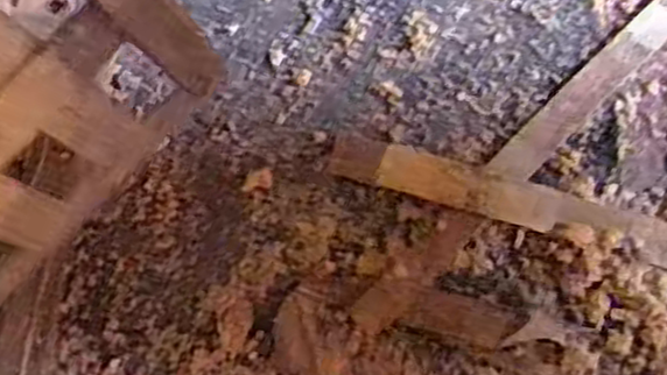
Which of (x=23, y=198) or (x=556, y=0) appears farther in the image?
(x=556, y=0)

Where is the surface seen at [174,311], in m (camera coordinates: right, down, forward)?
(-0.102, 0.080, 0.576)

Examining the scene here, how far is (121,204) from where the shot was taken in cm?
59.5

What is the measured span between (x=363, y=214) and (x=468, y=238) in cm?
7.0

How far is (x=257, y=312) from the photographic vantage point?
57.3 centimetres

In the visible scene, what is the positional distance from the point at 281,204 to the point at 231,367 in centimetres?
11.0

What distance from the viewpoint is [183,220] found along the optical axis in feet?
1.943

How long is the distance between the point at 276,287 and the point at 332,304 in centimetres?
3.8

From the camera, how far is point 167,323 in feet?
1.881

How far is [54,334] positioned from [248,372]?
5.00 inches

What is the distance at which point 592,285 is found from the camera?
0.574m

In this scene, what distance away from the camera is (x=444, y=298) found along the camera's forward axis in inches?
22.59

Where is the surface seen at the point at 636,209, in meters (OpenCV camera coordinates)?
(0.205, 0.015, 0.603)

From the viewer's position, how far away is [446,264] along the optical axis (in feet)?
1.899

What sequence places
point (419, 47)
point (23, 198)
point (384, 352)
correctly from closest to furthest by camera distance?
1. point (23, 198)
2. point (384, 352)
3. point (419, 47)

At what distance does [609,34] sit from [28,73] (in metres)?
0.422

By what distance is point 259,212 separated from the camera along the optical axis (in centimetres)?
59.2

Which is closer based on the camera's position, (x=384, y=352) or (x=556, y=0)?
(x=384, y=352)

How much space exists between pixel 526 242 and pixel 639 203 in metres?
0.089

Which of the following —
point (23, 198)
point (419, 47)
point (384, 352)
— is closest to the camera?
point (23, 198)

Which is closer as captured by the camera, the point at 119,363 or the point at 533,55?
the point at 119,363

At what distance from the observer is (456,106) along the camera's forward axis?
0.614 m

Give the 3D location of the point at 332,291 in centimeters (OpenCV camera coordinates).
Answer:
(0.0, 6.7, 57.6)
